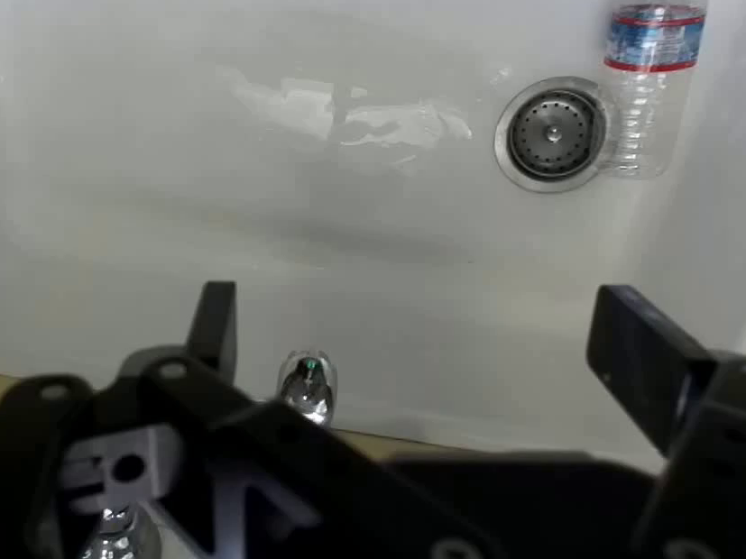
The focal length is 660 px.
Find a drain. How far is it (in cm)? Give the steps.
Location: (555, 118)
Endpoints: (535, 190), (567, 76)
Apparent size = √((567 − 535)² + (190 − 76)²) = 118 px
Real size ≈ 10.9 cm
Distance from the camera = focal length × real size ÷ apparent size = 660 × 10.9 ÷ 118 = 61.0 cm
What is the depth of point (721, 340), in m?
0.610
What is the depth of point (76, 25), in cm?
60.8
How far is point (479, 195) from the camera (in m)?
0.647
